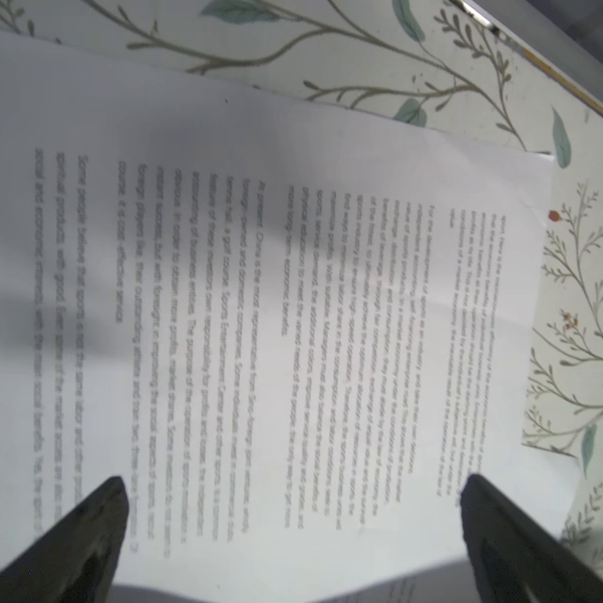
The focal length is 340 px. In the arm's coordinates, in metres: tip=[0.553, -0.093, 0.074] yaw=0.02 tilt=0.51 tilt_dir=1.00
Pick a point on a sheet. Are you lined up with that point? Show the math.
Sheet: pixel (194, 285)
Spot straight below the gripper: (252, 423)
Gap right in the image ≈ -0.024 m
Gap up in the image ≈ 0.054 m
Image right, in the arm's axes = (cos(yaw), sin(yaw)) = (cos(0.02), sin(0.02)) = (1.000, 0.020)
Image up, in the arm's axes = (-sin(yaw), cos(yaw)) = (-0.020, 1.000)
Move = gap right · image right + gap up · image up = -0.024 · (1.000, 0.020) + 0.054 · (-0.020, 1.000) = (-0.025, 0.054) m
Goal = tip + move = (0.553, -0.093) + (-0.025, 0.054) = (0.528, -0.039) m
Length of the move = √((-0.025)² + 0.054²) = 0.060 m
Lined up (within 0.02 m)? 0.060 ≥ 0.02, so no
